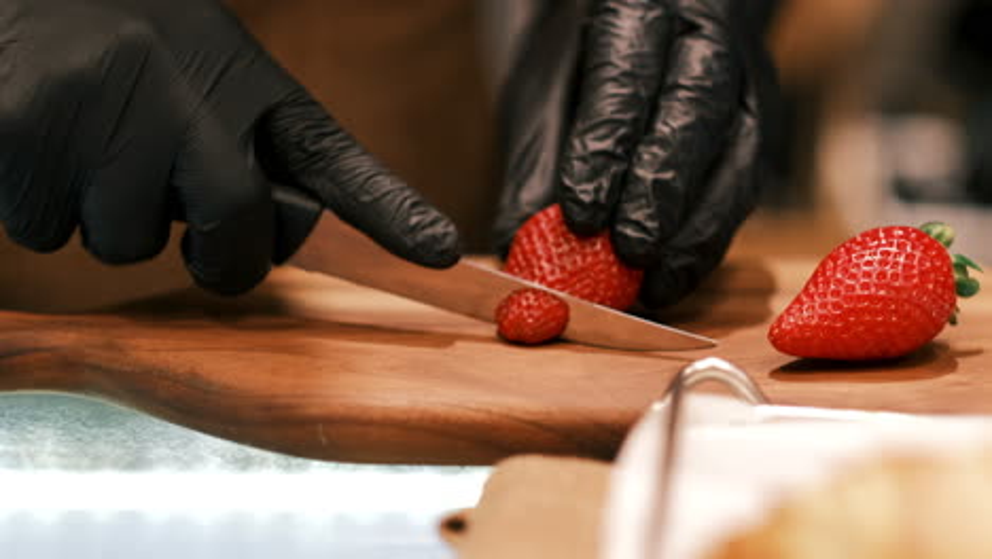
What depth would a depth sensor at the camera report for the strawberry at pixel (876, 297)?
41.4 cm
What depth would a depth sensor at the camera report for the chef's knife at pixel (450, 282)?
46.2 cm
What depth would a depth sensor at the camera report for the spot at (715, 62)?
49.8 cm
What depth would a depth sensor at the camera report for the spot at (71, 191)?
44.4 cm
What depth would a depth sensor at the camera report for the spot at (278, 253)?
45.7 cm
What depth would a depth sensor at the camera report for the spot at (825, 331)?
41.6 cm
